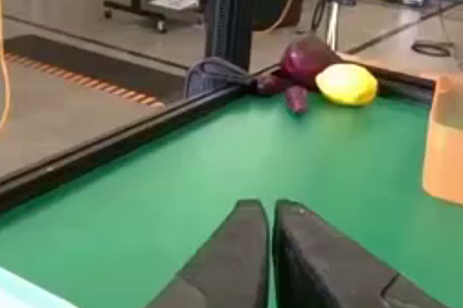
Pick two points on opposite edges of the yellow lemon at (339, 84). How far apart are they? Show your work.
Actual span: about 7.2 cm
Edges: (316, 84), (377, 84)
Apparent span = 377 - 316 = 61 px
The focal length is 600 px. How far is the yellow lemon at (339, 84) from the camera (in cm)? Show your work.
Depth = focal length * actual span / apparent span = 600 * 7.2 / 61 = 70.8 cm
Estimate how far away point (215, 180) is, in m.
0.51
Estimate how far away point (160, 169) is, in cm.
52.4
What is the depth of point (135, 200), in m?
0.47
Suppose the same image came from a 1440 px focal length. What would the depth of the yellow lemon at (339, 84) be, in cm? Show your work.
Depth = focal length * actual span / apparent span = 1440 * 7.2 / 61 = 170.0 cm
